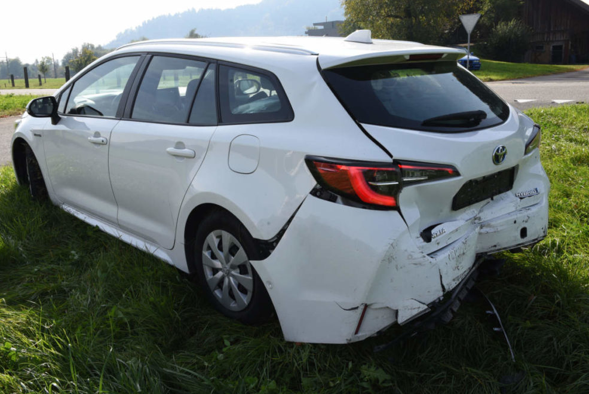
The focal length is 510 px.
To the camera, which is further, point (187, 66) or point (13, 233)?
point (13, 233)

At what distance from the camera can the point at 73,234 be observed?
13.9 ft

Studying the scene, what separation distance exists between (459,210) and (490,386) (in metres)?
0.82

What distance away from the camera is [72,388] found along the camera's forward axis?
7.44ft

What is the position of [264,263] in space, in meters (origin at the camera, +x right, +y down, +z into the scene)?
(-0.14, 0.32, 2.42)

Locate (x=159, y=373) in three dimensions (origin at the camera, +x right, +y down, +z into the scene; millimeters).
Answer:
(-634, 828, 2385)

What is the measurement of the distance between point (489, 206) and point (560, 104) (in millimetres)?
9113

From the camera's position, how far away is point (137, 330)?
9.01 ft

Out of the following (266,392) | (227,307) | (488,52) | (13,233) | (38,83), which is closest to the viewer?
(266,392)

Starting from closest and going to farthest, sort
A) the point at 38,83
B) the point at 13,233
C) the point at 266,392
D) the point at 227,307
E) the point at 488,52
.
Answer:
the point at 266,392 → the point at 227,307 → the point at 13,233 → the point at 488,52 → the point at 38,83

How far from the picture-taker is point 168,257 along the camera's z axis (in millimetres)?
3222

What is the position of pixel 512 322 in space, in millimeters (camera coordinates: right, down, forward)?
(1195, 688, 2804)

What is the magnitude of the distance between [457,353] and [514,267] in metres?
1.01

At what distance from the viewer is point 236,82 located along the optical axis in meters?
2.82

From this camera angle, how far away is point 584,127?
274 inches

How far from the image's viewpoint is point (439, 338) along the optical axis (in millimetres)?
2687

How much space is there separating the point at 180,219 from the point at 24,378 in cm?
111

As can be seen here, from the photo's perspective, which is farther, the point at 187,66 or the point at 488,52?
the point at 488,52

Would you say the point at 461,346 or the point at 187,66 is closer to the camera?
the point at 461,346

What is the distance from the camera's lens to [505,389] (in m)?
2.35

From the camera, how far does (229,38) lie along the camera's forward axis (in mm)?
3281

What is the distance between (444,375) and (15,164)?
4.52 m

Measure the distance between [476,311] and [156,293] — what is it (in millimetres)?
1873
